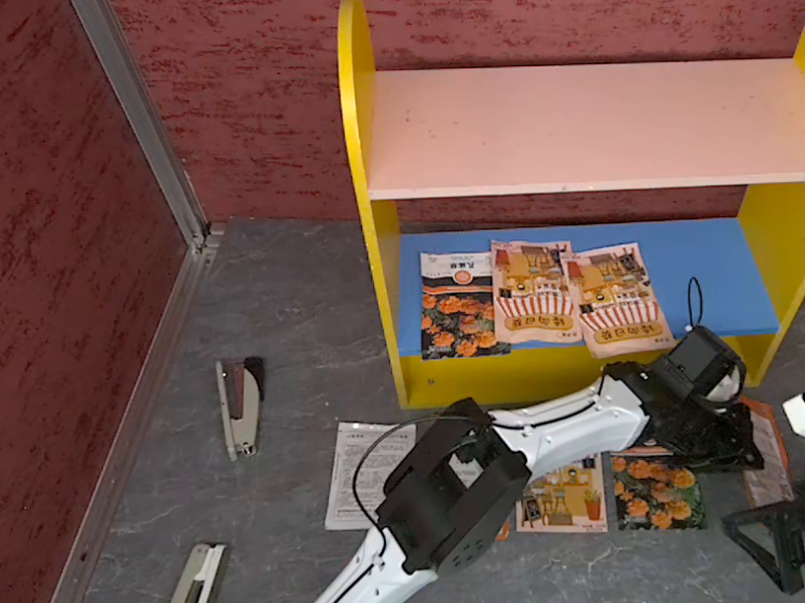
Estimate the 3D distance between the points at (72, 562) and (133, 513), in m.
0.105
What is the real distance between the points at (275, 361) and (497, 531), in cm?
56.8
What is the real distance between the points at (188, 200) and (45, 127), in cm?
33.0
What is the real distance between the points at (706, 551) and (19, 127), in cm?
95.1
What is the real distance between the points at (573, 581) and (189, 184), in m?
0.866
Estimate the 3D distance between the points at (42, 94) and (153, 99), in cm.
21.5
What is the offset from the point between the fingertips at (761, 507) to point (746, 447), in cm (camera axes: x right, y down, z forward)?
5.0, -1.2, 19.5
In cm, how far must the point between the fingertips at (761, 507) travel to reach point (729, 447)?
20.6
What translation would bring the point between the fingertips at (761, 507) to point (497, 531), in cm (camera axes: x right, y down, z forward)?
-22.8, 1.7, -1.2
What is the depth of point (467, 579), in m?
0.870
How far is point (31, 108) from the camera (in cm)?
84.4
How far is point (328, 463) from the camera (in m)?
0.958
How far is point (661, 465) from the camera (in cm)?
96.3
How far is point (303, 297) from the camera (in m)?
1.143
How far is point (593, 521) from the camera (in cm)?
90.8
